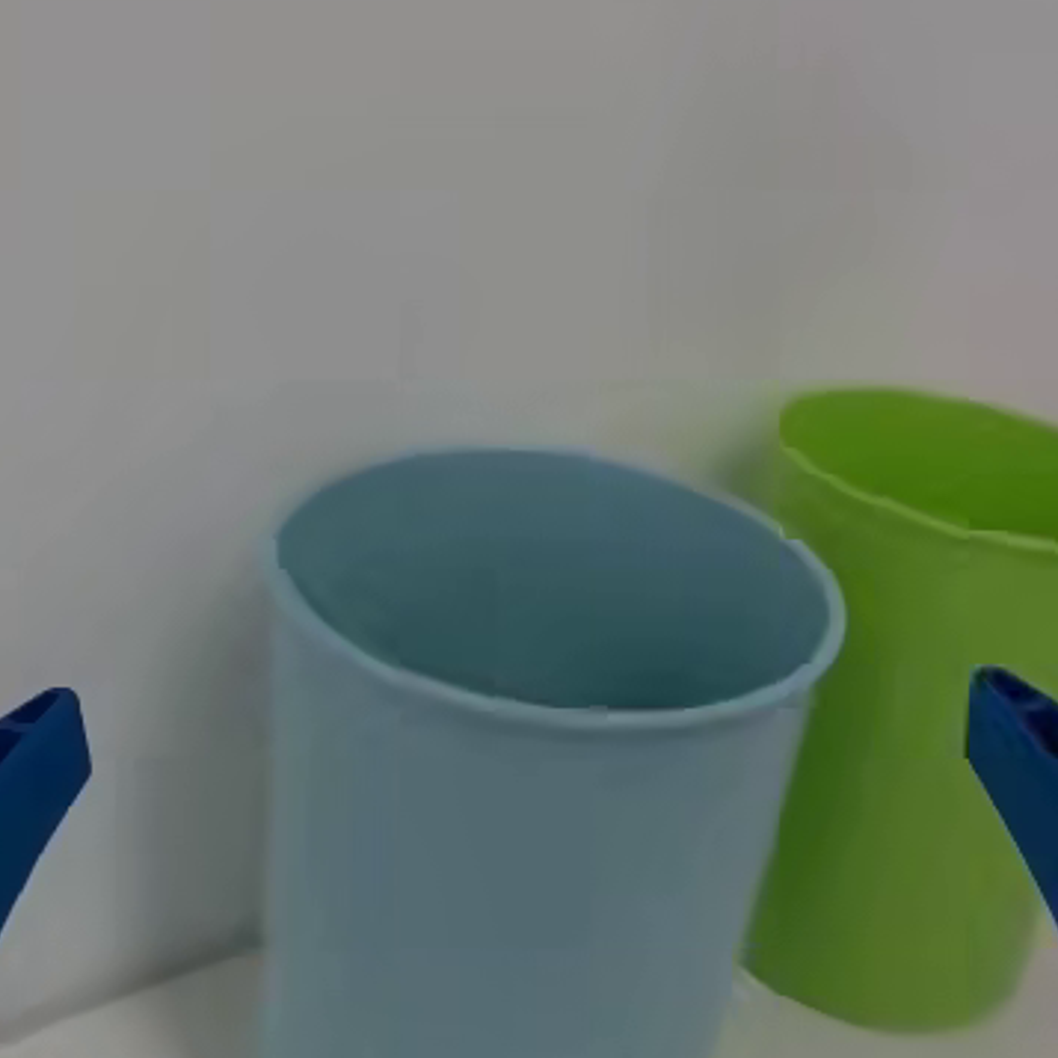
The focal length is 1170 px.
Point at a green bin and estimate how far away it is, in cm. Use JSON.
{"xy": [884, 869], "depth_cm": 44.8}
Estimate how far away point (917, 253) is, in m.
0.554
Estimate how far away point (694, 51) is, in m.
0.445
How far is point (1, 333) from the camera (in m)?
0.342
